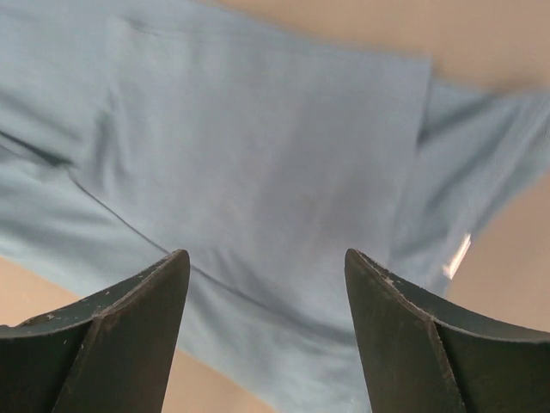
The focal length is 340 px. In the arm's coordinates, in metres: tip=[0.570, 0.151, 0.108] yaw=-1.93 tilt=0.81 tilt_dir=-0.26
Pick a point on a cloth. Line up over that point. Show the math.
Cloth: at (167, 125)
Going straight down, the gripper lands at: (279, 233)
Error right in the image ~ -0.074 m
Error up in the image ~ 0.070 m
Image right, in the arm's axes = (cos(yaw), sin(yaw)) = (cos(-1.93), sin(-1.93)) = (-0.352, -0.936)
Image up, in the arm's axes = (-sin(yaw), cos(yaw)) = (0.936, -0.352)
Move = error right * image right + error up * image up = -0.074 * (-0.352, -0.936) + 0.070 * (0.936, -0.352) = (0.092, 0.045) m
Goal = tip + move = (0.570, 0.151) + (0.092, 0.045) = (0.662, 0.196) m
Length of the move = sqrt(0.092**2 + 0.045**2) = 0.102 m
Lined up before the move (within 0.02 m)? 0.102 >= 0.02, so no
